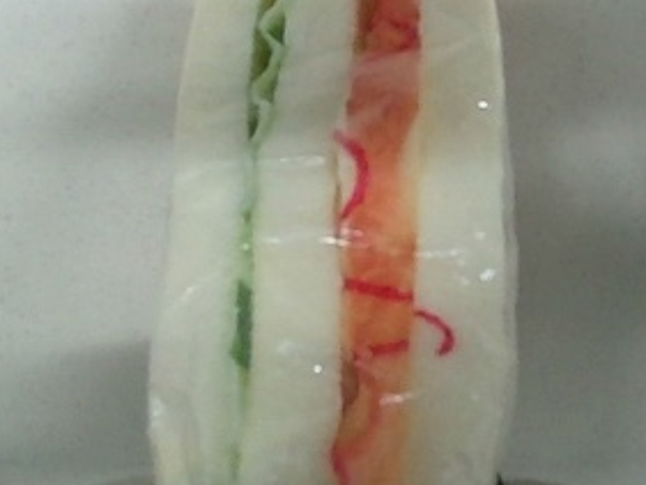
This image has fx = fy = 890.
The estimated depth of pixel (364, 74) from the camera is 13 centimeters.
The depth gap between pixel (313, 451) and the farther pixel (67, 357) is 9 centimeters.
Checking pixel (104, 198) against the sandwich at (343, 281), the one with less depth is the sandwich at (343, 281).
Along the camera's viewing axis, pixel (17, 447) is 21 centimeters out.
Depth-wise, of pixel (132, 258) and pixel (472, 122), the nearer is pixel (472, 122).
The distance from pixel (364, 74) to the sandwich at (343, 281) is 3 centimeters.
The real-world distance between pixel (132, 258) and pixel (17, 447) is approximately 5 centimeters.
